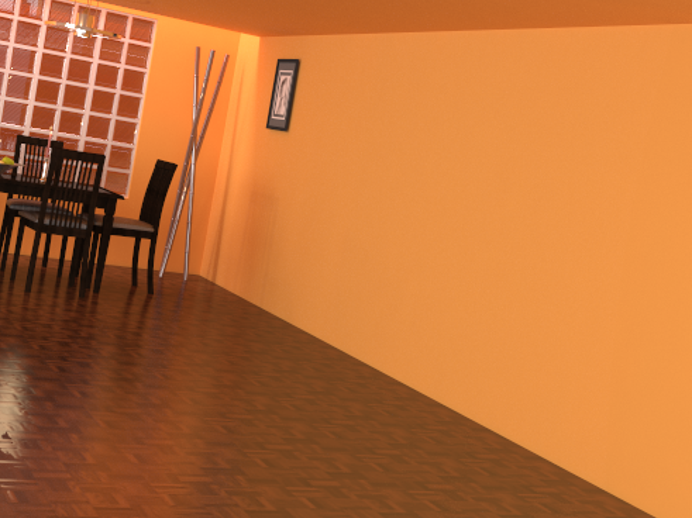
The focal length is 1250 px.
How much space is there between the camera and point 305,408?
16.7 feet

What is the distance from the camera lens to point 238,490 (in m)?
3.80

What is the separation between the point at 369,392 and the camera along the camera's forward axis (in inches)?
223

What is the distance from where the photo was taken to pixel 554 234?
4984 mm

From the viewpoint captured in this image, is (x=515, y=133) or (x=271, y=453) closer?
(x=271, y=453)

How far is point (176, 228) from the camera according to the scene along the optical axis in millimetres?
8665

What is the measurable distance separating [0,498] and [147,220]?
14.9ft

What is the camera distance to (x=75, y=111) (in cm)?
859

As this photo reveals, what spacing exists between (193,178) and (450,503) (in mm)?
5019

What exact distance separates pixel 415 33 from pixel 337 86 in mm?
947

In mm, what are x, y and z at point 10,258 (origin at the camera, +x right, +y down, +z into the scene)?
(-2134, -10, 8317)

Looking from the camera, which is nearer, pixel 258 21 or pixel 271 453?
pixel 271 453

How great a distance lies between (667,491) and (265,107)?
4763mm

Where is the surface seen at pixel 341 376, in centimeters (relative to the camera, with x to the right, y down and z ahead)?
(-2, 55, 595)

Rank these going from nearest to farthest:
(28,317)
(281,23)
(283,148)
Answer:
(28,317) → (281,23) → (283,148)

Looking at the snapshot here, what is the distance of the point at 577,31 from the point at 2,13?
462 centimetres

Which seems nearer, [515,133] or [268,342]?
[515,133]

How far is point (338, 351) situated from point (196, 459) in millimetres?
2653

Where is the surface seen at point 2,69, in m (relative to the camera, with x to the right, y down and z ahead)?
(-2.22, -1.24, 8.39)

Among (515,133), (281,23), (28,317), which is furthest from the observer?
(281,23)

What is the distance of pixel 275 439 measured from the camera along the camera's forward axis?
4499mm

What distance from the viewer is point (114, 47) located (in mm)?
8643

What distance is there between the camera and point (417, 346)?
5941 millimetres
